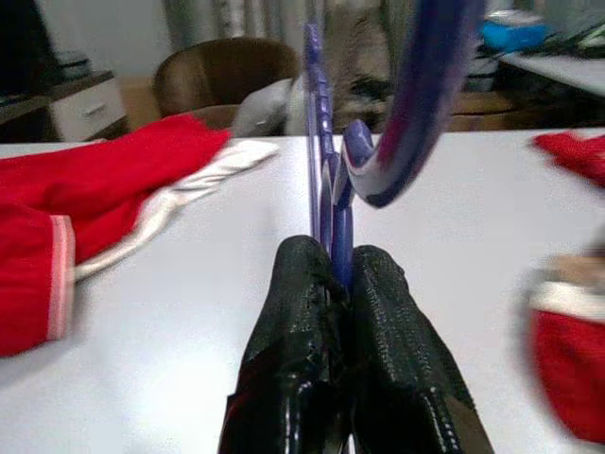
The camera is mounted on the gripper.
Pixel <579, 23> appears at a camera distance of 1121mm.
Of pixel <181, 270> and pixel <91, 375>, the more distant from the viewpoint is pixel <181, 270>.
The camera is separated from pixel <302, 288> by 72mm.
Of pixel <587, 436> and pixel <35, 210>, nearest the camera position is pixel <587, 436>.
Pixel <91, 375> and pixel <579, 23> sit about 1457mm from each other.
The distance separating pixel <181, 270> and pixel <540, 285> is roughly 302mm.
